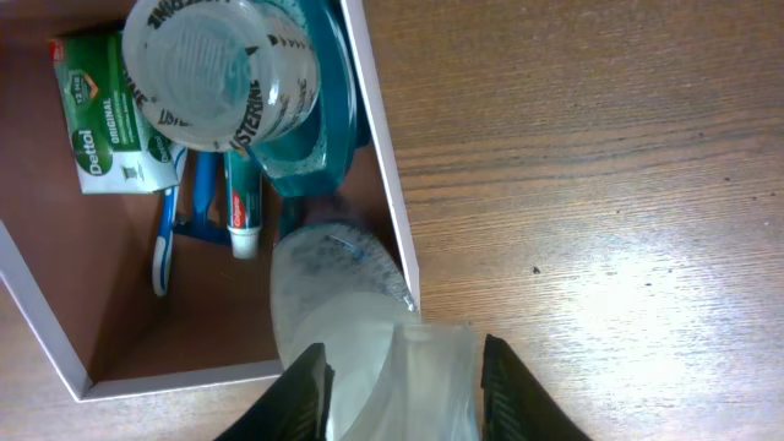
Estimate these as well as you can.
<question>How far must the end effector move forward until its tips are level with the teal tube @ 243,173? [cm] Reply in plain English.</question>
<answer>The approach depth from the fingertips to the teal tube @ 243,173 is about 16.0 cm.</answer>
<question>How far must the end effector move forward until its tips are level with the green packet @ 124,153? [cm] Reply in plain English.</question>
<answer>The approach depth from the fingertips to the green packet @ 124,153 is about 14.3 cm.</answer>
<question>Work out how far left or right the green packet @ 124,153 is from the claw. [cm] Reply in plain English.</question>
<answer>The lateral move that lines the hand up with the green packet @ 124,153 is 14.9 cm to the left.</answer>
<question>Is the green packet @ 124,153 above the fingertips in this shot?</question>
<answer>Yes.</answer>
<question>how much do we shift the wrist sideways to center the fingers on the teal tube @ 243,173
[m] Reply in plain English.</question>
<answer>Seen from the wrist camera, the teal tube @ 243,173 is offset from the fingertips by 0.090 m to the left.</answer>
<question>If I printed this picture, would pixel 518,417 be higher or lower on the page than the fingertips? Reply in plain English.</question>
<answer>Pixel 518,417 is lower in the picture.</answer>
